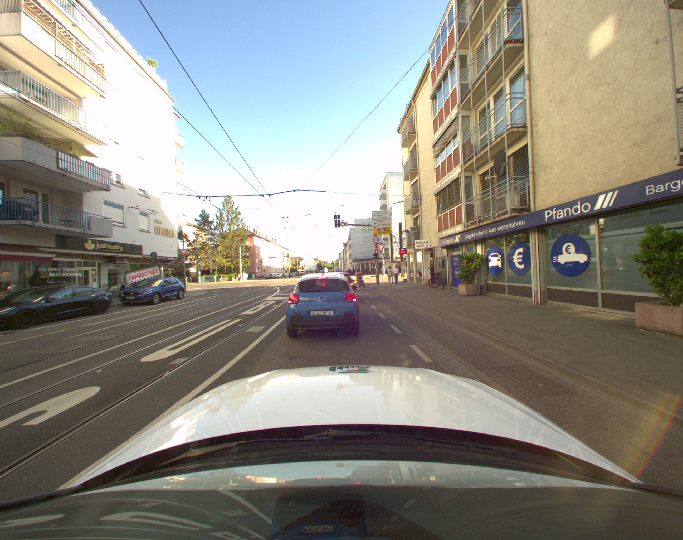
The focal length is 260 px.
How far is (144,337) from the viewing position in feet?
20.8

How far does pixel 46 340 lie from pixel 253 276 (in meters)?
62.4

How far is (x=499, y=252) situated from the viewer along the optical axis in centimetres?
1027

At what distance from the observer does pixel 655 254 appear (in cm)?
446

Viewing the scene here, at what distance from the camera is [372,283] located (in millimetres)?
26328

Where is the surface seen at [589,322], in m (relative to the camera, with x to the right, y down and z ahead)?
(5.29, 1.16, 5.55)

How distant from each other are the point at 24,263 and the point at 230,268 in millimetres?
48446

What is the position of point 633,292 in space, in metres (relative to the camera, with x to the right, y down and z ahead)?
(6.41, 0.52, 5.70)

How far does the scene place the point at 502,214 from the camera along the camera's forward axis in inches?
354

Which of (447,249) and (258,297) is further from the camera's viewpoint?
(258,297)

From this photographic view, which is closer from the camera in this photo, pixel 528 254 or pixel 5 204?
pixel 528 254

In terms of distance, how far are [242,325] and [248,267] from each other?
66.5m

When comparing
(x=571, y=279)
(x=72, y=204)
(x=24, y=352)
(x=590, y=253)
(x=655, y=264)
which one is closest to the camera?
(x=655, y=264)

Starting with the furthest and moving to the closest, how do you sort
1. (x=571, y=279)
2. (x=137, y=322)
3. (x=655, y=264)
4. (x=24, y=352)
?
(x=137, y=322)
(x=571, y=279)
(x=24, y=352)
(x=655, y=264)

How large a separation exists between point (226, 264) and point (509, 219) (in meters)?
58.3

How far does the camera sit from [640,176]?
5.44 m

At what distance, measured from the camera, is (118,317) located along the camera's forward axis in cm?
1045

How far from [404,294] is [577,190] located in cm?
826

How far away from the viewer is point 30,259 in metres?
11.8

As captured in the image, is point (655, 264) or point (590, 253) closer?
point (655, 264)

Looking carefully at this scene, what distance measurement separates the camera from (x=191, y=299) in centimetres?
1691

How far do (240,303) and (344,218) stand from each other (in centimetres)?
1326

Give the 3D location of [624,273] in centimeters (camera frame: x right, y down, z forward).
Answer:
(646, 12, 593)
